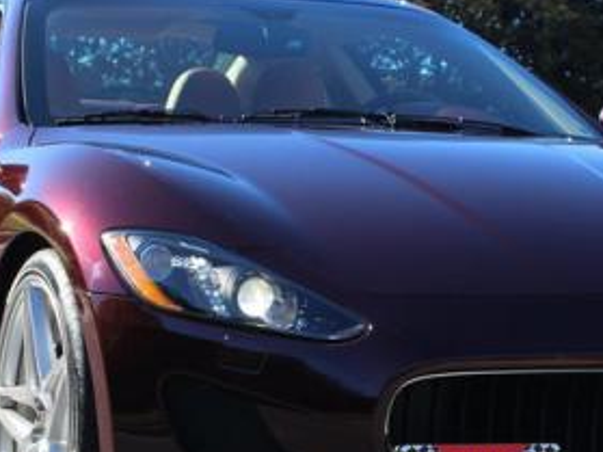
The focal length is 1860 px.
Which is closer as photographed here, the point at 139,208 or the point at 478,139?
the point at 139,208

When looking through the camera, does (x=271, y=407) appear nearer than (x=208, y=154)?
Yes

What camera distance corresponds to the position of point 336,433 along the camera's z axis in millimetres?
3435

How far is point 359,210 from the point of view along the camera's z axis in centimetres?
381

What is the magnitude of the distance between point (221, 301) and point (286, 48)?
1632 millimetres

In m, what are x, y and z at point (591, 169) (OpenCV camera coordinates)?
(0.66, -0.13, 4.25)

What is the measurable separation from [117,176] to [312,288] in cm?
57

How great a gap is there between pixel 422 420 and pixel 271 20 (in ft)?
6.45

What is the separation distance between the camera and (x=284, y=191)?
12.6 ft

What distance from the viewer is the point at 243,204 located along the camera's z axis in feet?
12.3

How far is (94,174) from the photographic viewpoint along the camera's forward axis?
3.92 meters

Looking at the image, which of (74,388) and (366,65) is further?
(366,65)

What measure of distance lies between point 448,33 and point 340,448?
225cm

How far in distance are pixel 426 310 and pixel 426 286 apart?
0.23ft

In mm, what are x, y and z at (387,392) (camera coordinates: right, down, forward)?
(159, 307, 3425)

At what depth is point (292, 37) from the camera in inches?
201

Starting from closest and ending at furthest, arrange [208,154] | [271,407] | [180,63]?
1. [271,407]
2. [208,154]
3. [180,63]

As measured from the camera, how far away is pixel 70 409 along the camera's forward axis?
376 centimetres

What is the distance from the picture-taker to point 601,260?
3719 mm

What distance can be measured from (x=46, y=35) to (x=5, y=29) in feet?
0.52

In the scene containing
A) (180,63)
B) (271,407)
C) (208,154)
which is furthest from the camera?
(180,63)

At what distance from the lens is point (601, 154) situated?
4511 millimetres

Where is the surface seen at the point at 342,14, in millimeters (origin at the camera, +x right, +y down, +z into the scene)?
(118, -605, 5349)
